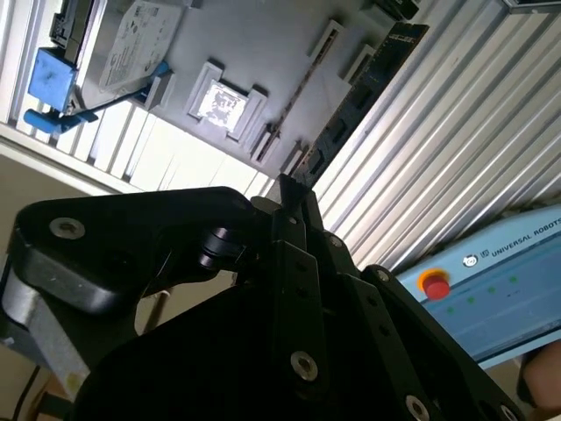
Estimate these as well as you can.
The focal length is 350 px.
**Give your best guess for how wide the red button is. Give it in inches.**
1.1

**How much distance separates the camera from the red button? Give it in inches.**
15.7

